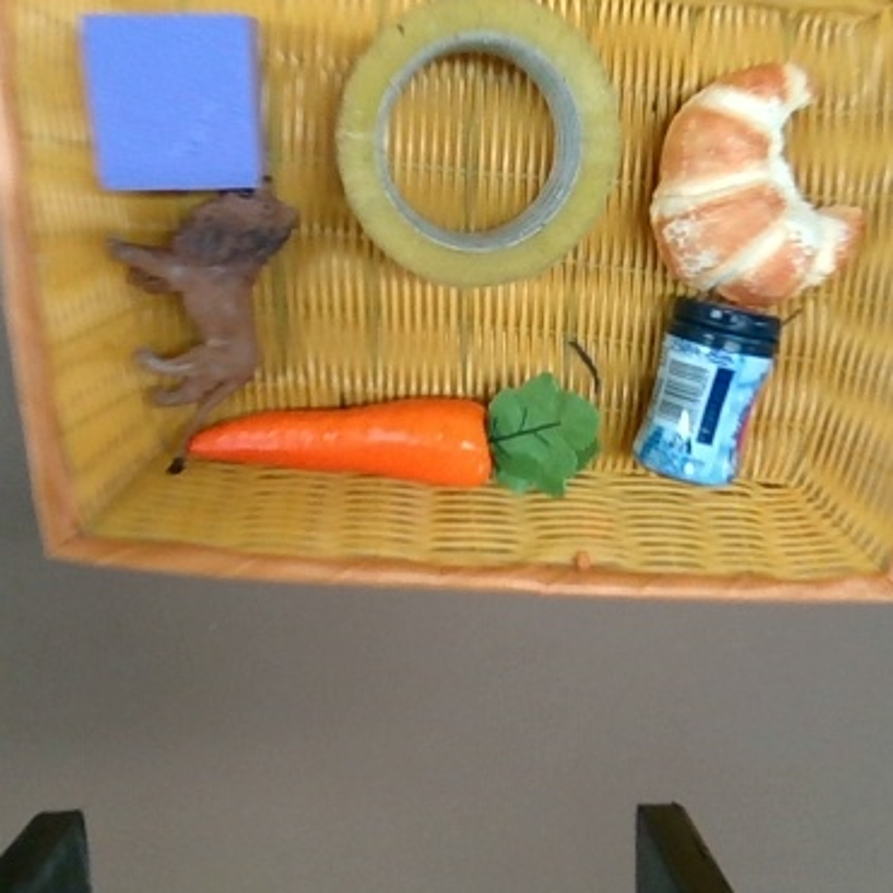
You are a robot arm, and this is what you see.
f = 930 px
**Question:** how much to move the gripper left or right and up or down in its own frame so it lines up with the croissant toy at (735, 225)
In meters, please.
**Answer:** 0.139 m right; 0.139 m up

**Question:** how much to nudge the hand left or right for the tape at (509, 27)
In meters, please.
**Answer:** 0.044 m right

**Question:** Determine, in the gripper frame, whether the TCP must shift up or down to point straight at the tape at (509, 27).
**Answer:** Up

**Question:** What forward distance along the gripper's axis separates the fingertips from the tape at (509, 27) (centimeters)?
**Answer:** About 21.3 cm

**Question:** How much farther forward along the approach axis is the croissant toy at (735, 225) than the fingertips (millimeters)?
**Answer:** About 232 mm

